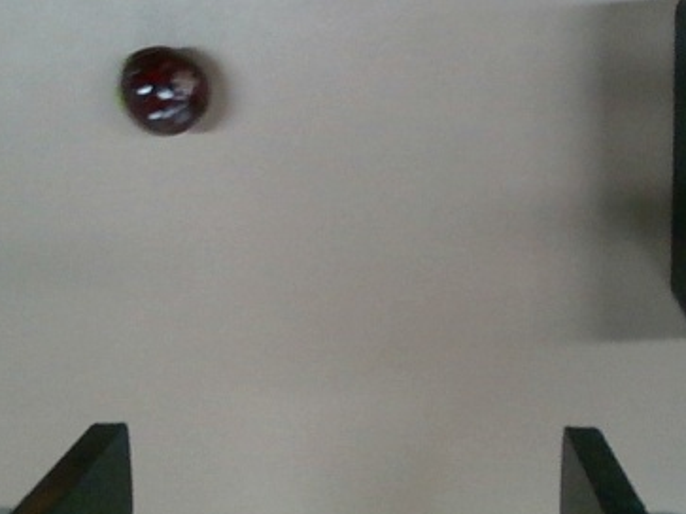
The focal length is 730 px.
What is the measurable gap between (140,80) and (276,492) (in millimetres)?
353

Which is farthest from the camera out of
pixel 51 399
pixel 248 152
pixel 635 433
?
pixel 51 399

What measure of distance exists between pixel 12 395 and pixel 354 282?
0.993ft

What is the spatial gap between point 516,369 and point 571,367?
4.2cm

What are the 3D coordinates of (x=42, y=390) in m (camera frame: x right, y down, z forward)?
(-0.244, 0.107, 0.626)

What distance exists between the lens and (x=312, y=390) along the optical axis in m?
0.597

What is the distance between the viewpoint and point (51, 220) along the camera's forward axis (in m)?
0.577

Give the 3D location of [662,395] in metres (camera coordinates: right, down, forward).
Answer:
(0.249, 0.108, 0.566)

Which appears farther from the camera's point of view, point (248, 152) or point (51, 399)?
point (51, 399)

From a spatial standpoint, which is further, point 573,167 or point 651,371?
point 651,371

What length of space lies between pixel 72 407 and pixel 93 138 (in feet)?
0.742

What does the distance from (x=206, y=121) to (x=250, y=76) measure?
0.155 ft

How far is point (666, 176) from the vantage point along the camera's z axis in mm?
512

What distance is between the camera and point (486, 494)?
610mm

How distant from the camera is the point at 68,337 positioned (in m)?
0.608

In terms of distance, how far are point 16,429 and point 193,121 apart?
320mm

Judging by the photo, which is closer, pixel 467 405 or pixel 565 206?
pixel 565 206

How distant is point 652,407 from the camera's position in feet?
1.868

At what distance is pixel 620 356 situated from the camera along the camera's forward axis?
0.559 meters

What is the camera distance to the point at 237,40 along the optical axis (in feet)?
1.693

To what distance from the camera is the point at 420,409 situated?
592mm

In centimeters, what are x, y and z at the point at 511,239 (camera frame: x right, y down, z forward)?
(12.5, -1.4, 53.9)

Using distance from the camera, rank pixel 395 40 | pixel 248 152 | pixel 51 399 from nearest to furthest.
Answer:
pixel 395 40, pixel 248 152, pixel 51 399
